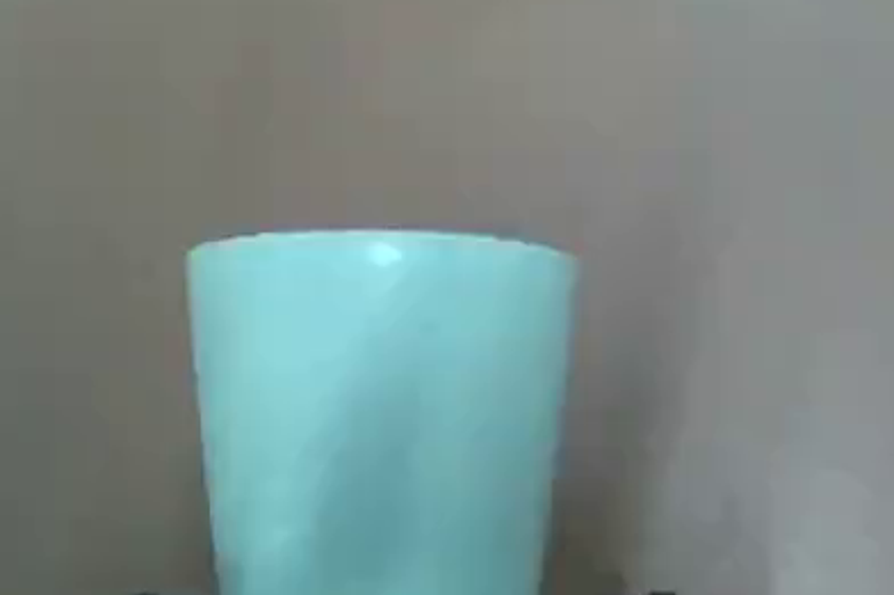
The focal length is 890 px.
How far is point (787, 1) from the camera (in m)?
0.218
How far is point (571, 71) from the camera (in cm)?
22.1
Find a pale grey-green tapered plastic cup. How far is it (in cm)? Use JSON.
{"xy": [382, 368], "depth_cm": 14.0}
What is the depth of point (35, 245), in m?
0.228
